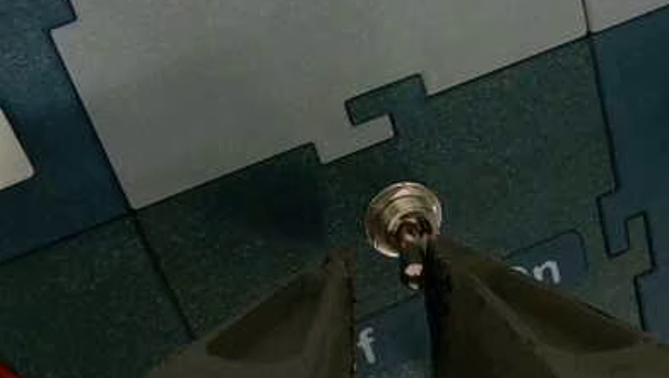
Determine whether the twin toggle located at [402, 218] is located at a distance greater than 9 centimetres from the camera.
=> Yes
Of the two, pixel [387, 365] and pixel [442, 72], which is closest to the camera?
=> Pixel [442, 72]
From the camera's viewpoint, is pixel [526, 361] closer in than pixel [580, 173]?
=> Yes
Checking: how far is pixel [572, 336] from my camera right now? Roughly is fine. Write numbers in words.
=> Nine centimetres
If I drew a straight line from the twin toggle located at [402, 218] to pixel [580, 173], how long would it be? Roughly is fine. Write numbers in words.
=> Four centimetres
